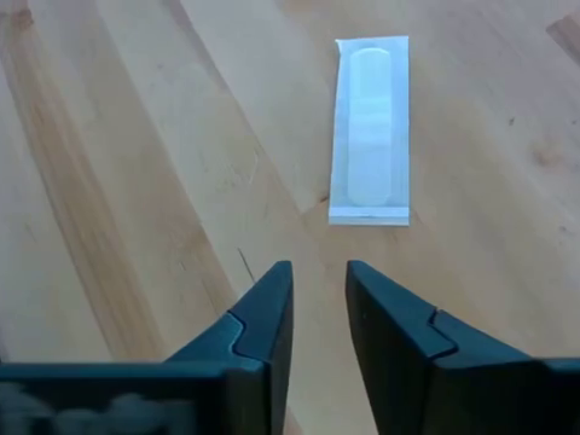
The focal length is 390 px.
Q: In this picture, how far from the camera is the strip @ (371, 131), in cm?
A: I'd estimate 17.8 cm.
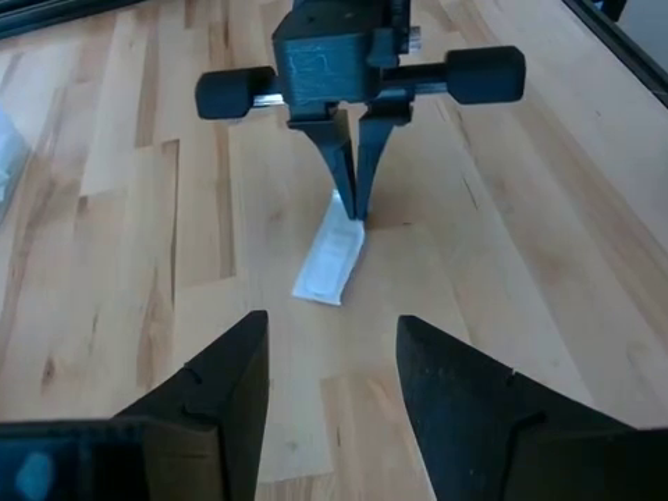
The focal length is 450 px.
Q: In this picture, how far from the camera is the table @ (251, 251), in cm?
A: I'd estimate 30.7 cm.
